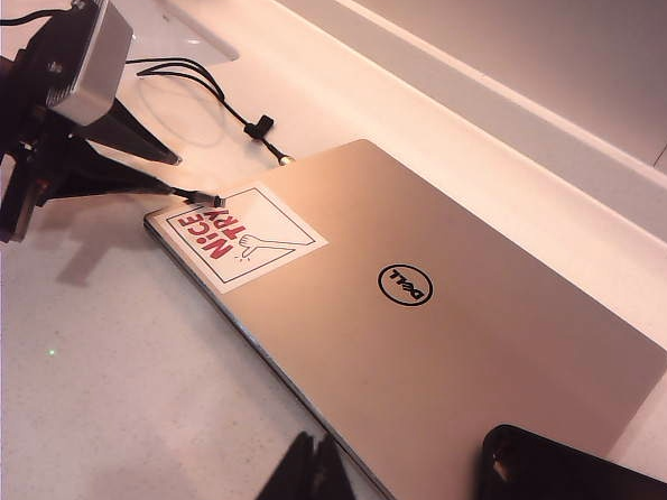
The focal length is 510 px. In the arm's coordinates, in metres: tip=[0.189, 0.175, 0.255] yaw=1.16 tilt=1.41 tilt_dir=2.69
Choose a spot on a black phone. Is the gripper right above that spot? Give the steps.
Black phone: pixel (583, 488)
Going straight down, the gripper lands: below the picture
Offset right in the picture ~ 0.159 m
Offset up in the picture ~ 0.079 m
Picture right, in the arm's axes = (cos(yaw), sin(yaw)) = (cos(1.16), sin(1.16)) = (0.399, 0.917)
Picture up, in the arm's axes = (-sin(yaw), cos(yaw)) = (-0.917, 0.399)
Move = offset right * picture right + offset up * picture up = 0.159 * (0.399, 0.917) + 0.079 * (-0.917, 0.399) = (-0.009, 0.177) m
New position = tip + move = (0.189, 0.175) + (-0.009, 0.177) = (0.180, 0.352) m
Distance to move = sqrt((-0.009)**2 + 0.177**2) = 0.177 m
Lined up (within 0.02 m)? 0.177 >= 0.02, so no
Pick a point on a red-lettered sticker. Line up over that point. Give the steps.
Red-lettered sticker: pixel (241, 235)
Going straight down, the gripper lands: below the picture
Offset right in the picture ~ -0.054 m
Offset up in the picture ~ 0.241 m
Picture right, in the arm's axes = (cos(yaw), sin(yaw)) = (cos(1.16), sin(1.16)) = (0.399, 0.917)
Picture up, in the arm's axes = (-sin(yaw), cos(yaw)) = (-0.917, 0.399)
Move = offset right * picture right + offset up * picture up = -0.054 * (0.399, 0.917) + 0.241 * (-0.917, 0.399) = (-0.243, 0.047) m
New position = tip + move = (0.189, 0.175) + (-0.243, 0.047) = (-0.054, 0.222) m
Distance to move = sqrt((-0.243)**2 + 0.047**2) = 0.248 m
Lined up before moving (within 0.02 m)? 0.248 >= 0.02, so no
